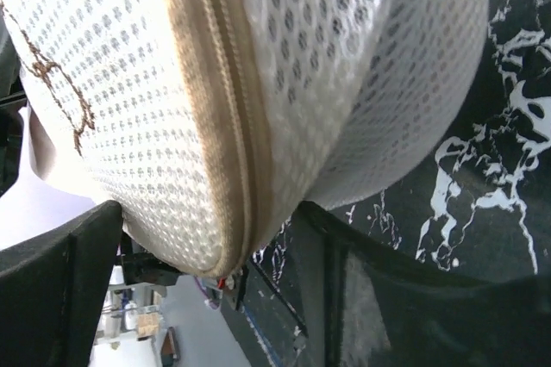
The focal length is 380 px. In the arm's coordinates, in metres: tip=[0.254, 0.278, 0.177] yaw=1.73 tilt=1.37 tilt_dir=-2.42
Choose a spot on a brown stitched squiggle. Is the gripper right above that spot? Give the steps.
Brown stitched squiggle: at (44, 65)
Going straight down, the gripper lands at: (473, 204)
Gap right in the image ~ 0.017 m (measured in the arm's xy plane; from this camera angle, the point appears left of the landing spot)
Gap up in the image ~ 0.045 m
Image right, in the arm's axes = (cos(yaw), sin(yaw)) = (cos(1.73), sin(1.73)) = (-0.159, 0.987)
Image up, in the arm's axes = (-sin(yaw), cos(yaw)) = (-0.987, -0.159)
Move = gap right * image right + gap up * image up = 0.017 * (-0.159, 0.987) + 0.045 * (-0.987, -0.159) = (-0.047, 0.010) m
Goal = tip + move = (0.254, 0.278) + (-0.047, 0.010) = (0.207, 0.288) m
Distance to move = sqrt((-0.047)**2 + 0.010**2) = 0.048 m
Lined up (within 0.02 m)? 0.048 >= 0.02, so no
